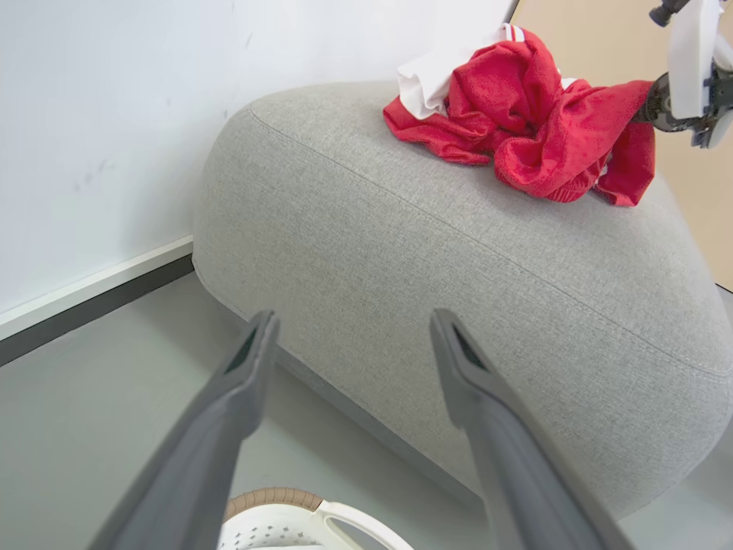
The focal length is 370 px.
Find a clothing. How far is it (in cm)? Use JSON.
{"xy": [554, 132], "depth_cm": 29.9}
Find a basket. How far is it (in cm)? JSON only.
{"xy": [276, 518], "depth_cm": 28.0}
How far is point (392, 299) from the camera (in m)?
0.323
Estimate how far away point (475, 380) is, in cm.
7.7
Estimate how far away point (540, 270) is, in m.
0.289
